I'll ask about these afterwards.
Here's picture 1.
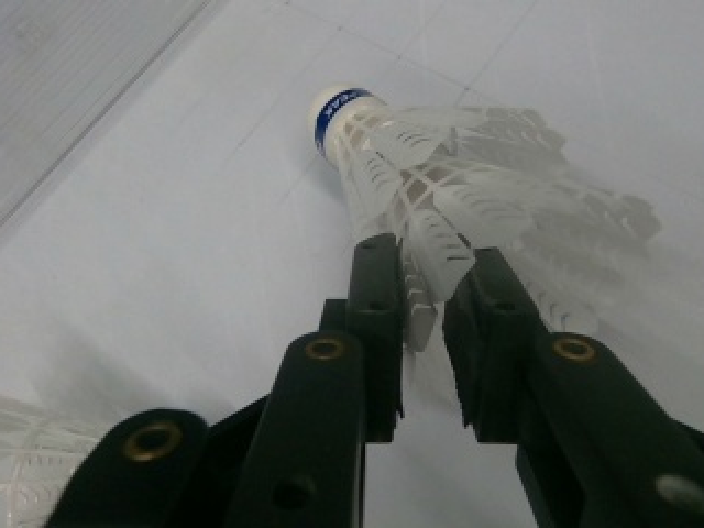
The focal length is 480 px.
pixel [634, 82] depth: 0.151 metres
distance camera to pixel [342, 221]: 0.162 metres
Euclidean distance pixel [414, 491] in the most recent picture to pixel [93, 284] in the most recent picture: 0.134 metres
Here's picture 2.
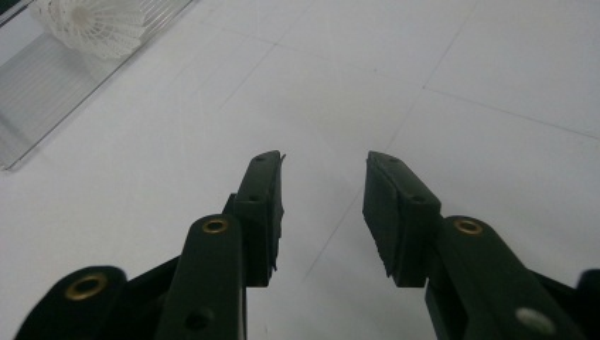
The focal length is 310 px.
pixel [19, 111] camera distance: 0.277 metres
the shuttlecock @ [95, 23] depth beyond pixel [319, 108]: 0.111 metres
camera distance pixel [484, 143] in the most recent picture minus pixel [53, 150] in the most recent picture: -0.077 metres
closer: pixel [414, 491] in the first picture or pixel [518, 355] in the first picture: pixel [518, 355] in the first picture
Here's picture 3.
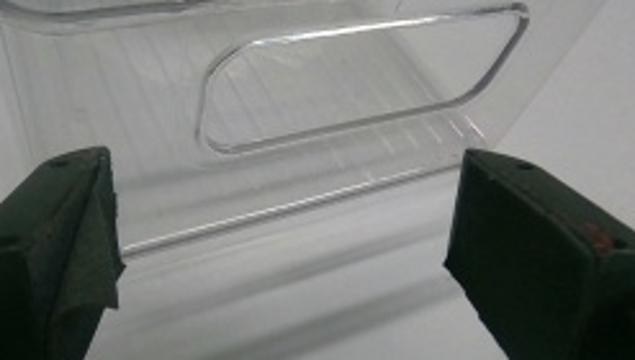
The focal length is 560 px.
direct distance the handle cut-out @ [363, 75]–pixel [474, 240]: 0.127 metres
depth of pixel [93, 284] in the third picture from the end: 0.180 metres
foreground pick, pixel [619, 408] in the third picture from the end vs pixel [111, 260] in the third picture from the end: pixel [619, 408] in the third picture from the end
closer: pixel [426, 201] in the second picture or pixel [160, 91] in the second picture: pixel [426, 201] in the second picture
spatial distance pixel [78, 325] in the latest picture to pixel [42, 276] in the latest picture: 0.017 metres
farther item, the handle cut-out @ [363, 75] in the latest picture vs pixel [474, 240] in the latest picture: the handle cut-out @ [363, 75] in the latest picture
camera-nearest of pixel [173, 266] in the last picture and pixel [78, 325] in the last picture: pixel [78, 325] in the last picture
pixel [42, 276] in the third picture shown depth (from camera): 0.071 metres
